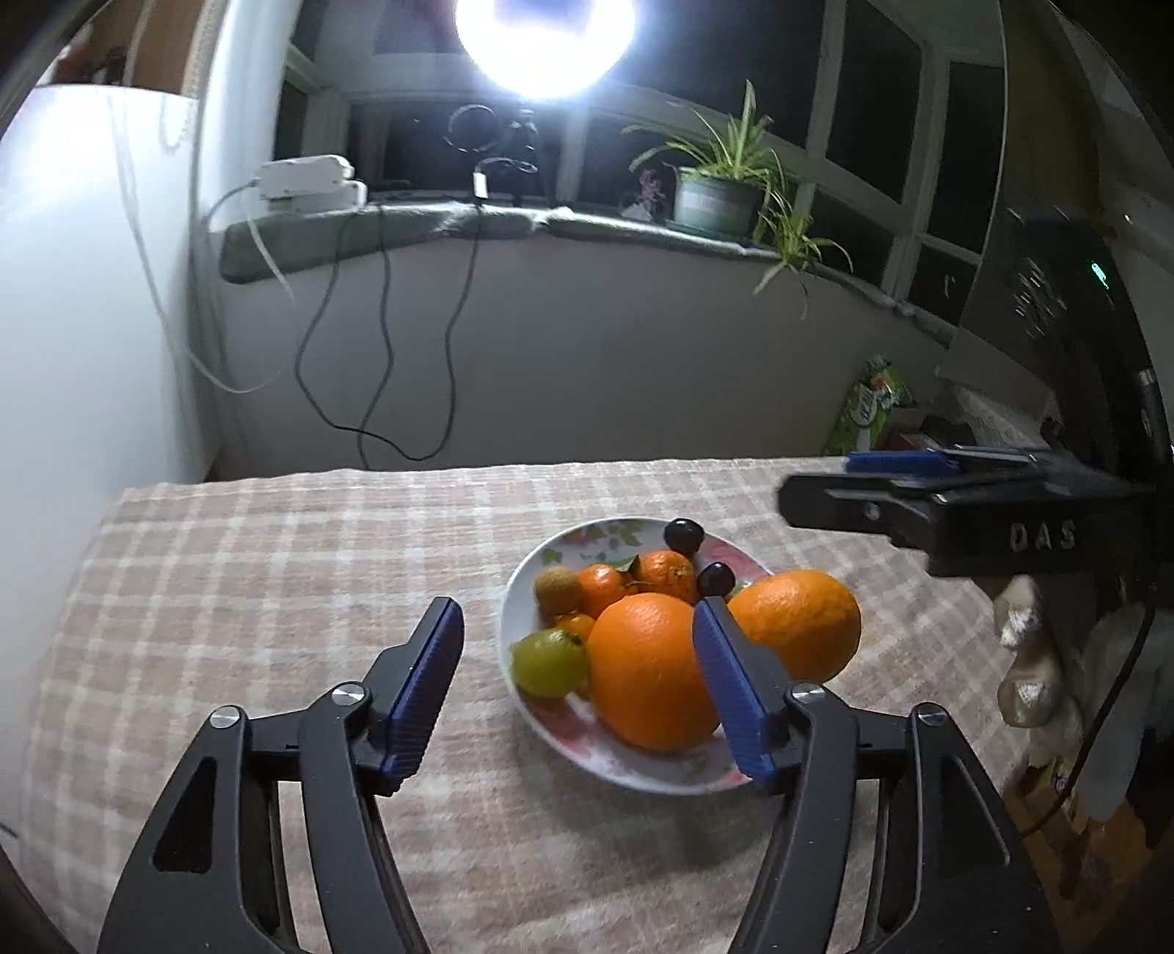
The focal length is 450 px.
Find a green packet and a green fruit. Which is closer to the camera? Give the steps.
Green packet: at (878, 392), depth ≈ 76.6 cm
Green fruit: at (548, 664), depth ≈ 18.1 cm
Compare the depths: 18.1 < 76.6
Closer: green fruit
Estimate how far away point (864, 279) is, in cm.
156.8
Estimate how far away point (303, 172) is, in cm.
38.0
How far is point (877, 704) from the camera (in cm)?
22.3
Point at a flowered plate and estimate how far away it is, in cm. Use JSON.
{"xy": [569, 723], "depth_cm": 18.4}
